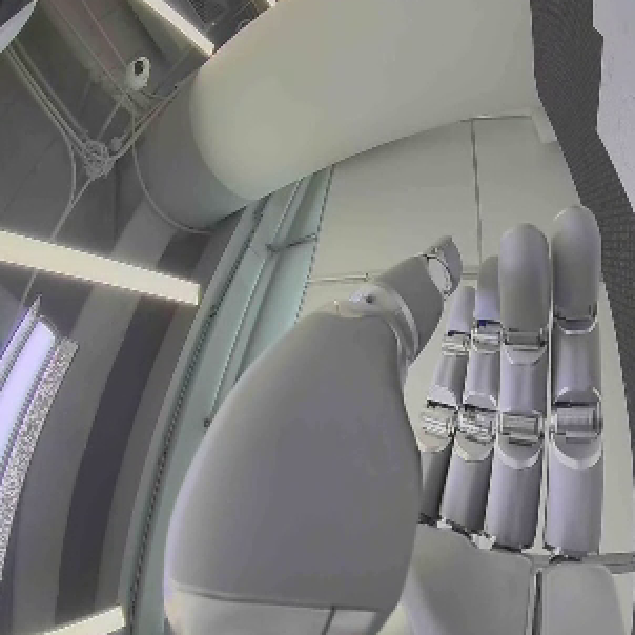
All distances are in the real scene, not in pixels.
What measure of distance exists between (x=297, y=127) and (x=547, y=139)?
113.3 centimetres

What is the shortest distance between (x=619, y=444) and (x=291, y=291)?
195.8cm

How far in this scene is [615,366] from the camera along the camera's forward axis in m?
0.55

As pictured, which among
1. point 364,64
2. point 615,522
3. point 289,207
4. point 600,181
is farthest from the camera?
point 289,207

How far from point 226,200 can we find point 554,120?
175.4 cm

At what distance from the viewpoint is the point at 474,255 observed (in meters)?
0.97

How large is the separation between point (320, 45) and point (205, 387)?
1716 mm

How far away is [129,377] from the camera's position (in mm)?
1693

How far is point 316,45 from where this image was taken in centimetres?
96.8

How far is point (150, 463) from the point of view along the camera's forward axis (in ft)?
4.97

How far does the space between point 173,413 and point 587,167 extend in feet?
6.67

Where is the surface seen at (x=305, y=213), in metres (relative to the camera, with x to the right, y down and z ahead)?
(-0.109, -0.683, 2.334)

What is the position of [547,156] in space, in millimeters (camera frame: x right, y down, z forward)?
(967, -615, 923)

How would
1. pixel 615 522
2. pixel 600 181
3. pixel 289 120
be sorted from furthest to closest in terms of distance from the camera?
pixel 289 120 > pixel 615 522 > pixel 600 181

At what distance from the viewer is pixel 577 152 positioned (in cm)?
28.2

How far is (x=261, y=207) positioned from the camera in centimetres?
234.9

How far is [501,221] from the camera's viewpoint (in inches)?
37.32

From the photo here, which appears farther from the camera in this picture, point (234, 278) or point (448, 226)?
point (234, 278)

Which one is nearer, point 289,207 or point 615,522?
point 615,522

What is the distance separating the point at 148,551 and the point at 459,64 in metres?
2.54

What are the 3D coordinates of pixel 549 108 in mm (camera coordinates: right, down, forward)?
(401, -332, 364)

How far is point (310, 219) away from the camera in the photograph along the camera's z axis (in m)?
2.27

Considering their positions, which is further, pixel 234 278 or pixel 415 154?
pixel 234 278
